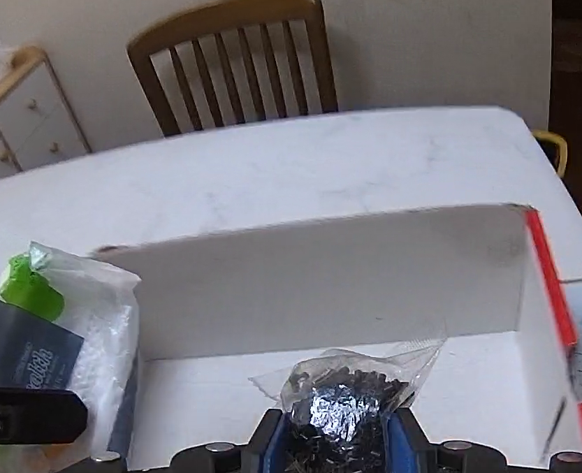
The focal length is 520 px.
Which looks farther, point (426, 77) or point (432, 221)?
point (426, 77)

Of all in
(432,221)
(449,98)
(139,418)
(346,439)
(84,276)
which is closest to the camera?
(346,439)

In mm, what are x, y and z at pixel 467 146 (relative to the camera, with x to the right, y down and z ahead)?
(175, -94, 501)

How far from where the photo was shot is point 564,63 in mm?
2129

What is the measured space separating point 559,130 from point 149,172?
167.2cm

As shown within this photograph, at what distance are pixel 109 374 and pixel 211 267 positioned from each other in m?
0.148

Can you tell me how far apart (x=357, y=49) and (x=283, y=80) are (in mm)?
199

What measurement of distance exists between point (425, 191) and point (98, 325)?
0.350 m

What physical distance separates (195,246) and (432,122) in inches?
13.45

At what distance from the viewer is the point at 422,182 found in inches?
18.66

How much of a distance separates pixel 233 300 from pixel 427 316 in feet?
0.411

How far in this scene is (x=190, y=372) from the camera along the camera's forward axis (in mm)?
367

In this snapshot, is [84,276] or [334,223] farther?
[334,223]

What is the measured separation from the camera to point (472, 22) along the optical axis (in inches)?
44.69

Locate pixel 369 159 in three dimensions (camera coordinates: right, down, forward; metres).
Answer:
(0.078, -0.078, 0.518)

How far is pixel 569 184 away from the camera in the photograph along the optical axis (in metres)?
1.530

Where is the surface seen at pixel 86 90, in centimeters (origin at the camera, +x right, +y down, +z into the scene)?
(-56.2, -41.0, 132.8)

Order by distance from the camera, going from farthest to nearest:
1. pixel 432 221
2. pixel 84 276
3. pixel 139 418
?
pixel 139 418
pixel 432 221
pixel 84 276

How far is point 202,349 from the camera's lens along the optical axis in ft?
1.208

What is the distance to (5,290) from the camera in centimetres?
16.4

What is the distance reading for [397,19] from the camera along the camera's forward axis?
1.158 m

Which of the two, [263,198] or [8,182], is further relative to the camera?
[8,182]

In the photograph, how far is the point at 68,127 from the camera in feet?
4.421
